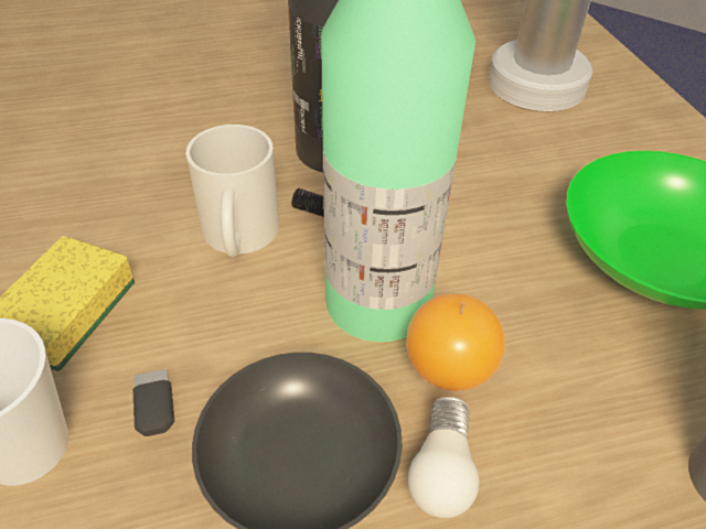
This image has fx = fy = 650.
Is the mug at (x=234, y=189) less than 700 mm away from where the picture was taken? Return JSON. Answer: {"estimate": true}
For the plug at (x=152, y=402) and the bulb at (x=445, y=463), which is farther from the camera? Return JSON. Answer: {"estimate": "plug"}
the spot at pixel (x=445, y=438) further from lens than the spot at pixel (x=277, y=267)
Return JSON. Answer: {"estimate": false}
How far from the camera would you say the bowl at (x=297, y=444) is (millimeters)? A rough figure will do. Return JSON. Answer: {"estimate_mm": 446}
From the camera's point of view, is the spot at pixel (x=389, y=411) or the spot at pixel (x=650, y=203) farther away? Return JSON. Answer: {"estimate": "spot at pixel (x=650, y=203)"}
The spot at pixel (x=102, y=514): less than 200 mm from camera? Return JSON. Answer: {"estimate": false}
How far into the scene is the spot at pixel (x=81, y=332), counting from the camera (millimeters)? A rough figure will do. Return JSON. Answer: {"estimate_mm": 497}
